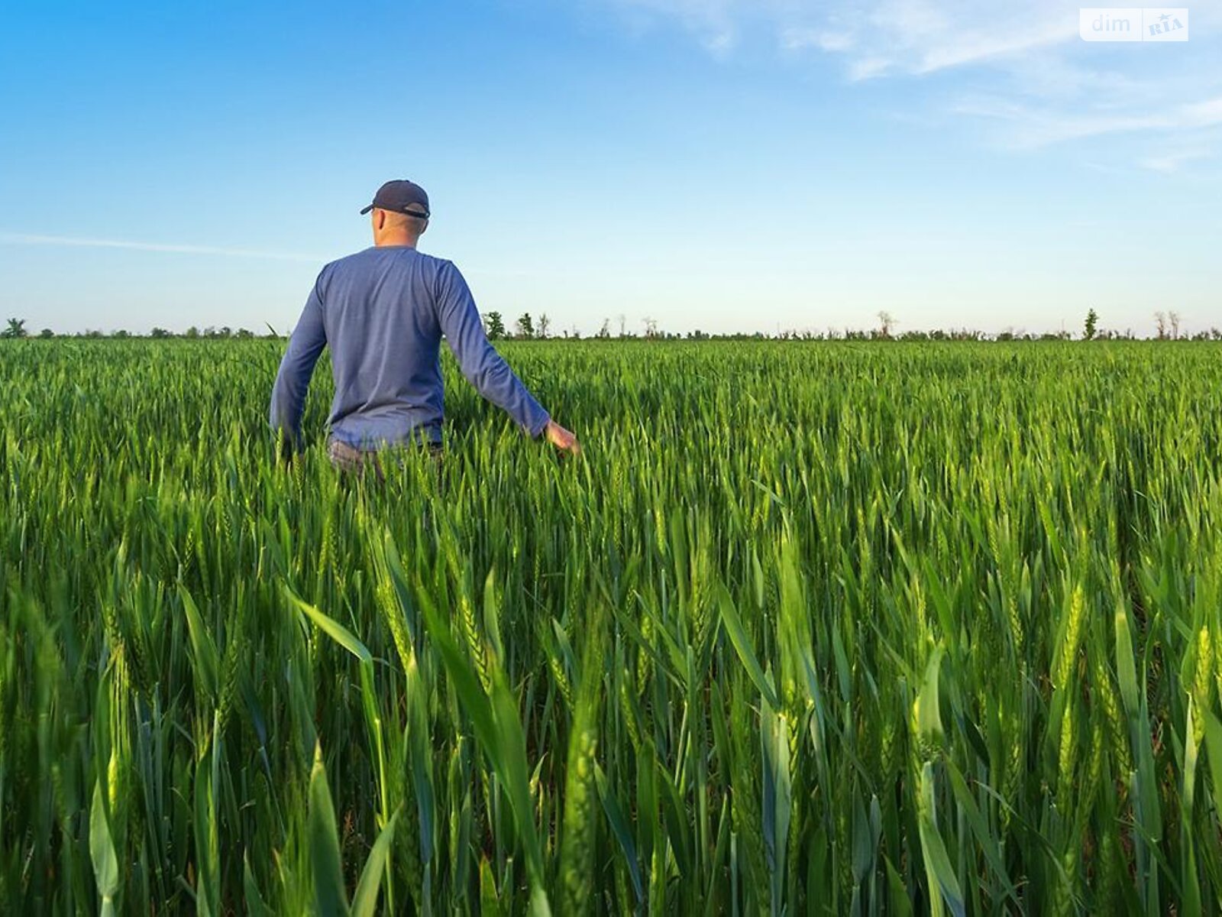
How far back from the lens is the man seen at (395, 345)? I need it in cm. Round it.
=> 379
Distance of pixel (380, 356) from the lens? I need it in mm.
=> 3823
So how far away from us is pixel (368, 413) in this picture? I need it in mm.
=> 3857
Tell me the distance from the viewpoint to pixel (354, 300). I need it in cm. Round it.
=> 382
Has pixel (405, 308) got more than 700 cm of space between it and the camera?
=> No.
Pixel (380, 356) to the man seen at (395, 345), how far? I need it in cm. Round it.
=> 6
